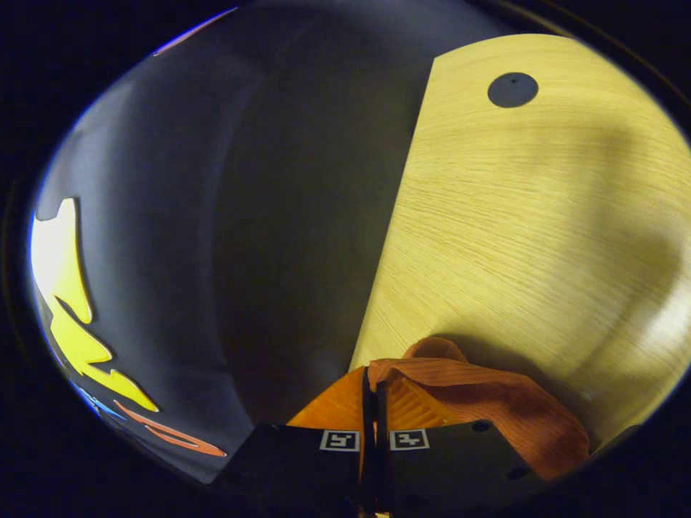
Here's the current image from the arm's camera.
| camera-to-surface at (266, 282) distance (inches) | 8.9 |
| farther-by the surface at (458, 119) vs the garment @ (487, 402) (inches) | 2.9 |
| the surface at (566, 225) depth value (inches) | 3.3 |
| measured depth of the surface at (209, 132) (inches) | 5.7 |
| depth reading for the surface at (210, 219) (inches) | 6.9 |
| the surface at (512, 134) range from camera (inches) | 4.5 |
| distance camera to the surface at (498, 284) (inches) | 5.1 |
